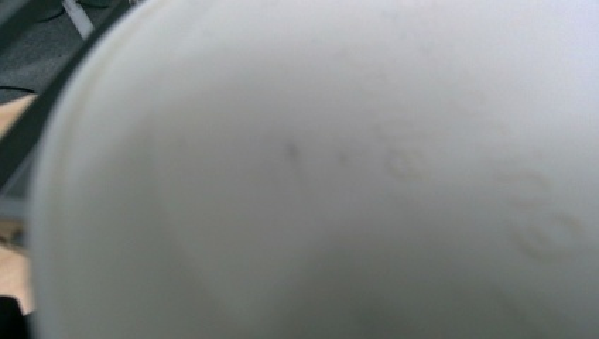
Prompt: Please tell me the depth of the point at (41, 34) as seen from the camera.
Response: Approximately 63.1 inches.

